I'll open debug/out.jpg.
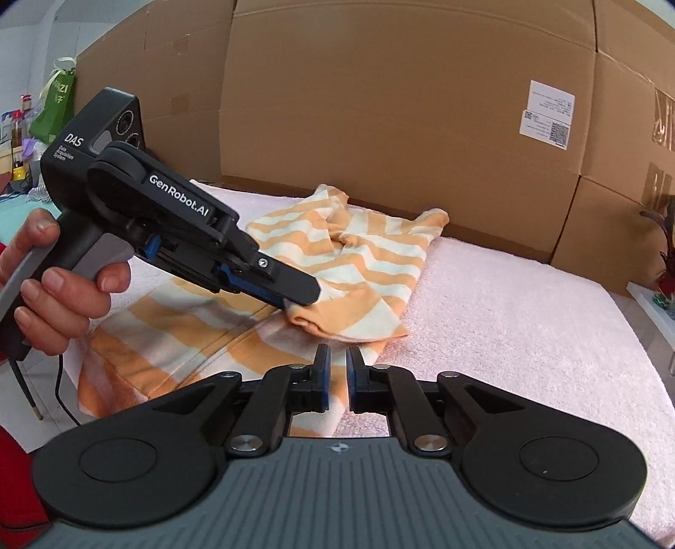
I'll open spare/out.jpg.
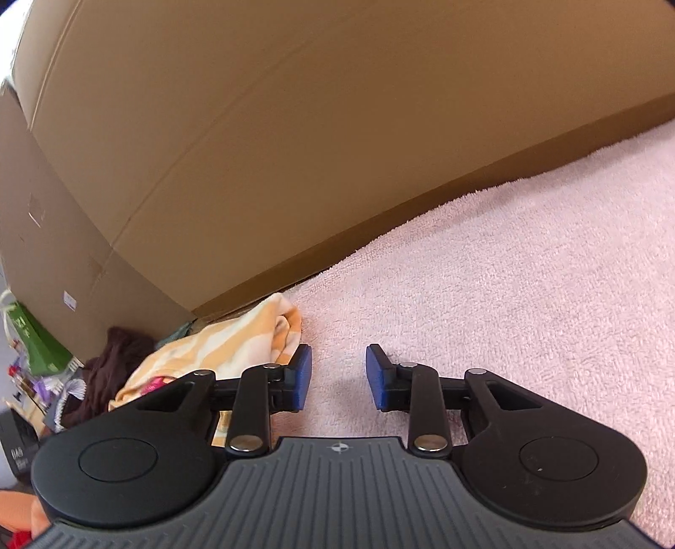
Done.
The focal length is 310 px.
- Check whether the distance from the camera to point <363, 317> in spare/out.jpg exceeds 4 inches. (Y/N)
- Y
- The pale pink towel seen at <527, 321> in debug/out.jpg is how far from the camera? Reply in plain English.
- 10.4 inches.
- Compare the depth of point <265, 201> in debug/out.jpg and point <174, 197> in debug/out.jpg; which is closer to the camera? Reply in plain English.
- Pretty sure it's point <174, 197> in debug/out.jpg.
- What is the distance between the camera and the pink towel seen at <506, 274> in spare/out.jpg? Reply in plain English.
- About 5.8 inches from the camera.
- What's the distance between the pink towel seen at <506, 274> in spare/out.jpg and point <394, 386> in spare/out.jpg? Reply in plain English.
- Around 3.6 inches, point to point.
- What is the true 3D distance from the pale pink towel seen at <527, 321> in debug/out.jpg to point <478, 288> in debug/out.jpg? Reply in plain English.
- Roughly 2.7 inches.
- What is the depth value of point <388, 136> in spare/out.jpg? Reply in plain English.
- The depth is 8.4 inches.
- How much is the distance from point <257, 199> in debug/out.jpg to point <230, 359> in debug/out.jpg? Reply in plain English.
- 15.6 inches
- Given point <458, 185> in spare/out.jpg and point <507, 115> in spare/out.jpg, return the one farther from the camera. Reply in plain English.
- Point <458, 185> in spare/out.jpg, it's more distant.
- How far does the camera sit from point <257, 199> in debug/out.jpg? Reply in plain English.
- Roughly 20.6 inches.
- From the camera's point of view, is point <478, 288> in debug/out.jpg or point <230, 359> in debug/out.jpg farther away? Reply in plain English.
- Point <478, 288> in debug/out.jpg is deeper.
